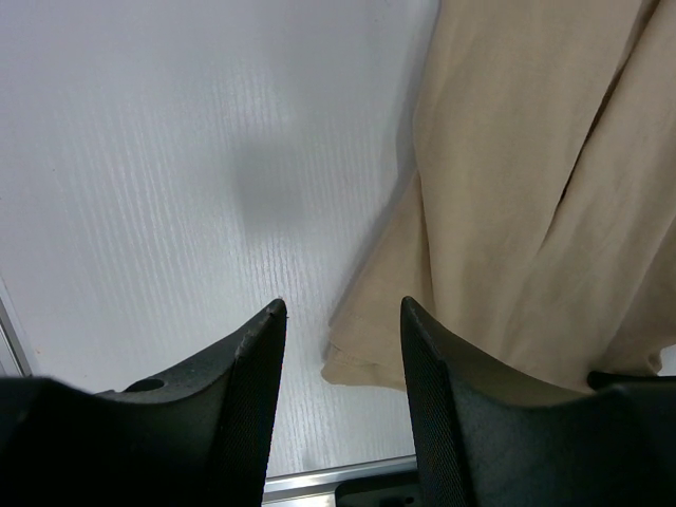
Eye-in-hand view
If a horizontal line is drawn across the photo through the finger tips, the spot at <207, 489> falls below it.
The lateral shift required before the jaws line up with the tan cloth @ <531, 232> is 11 centimetres right.
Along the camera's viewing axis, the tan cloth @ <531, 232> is 23 centimetres out.
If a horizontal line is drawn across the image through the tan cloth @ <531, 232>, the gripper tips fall below it.
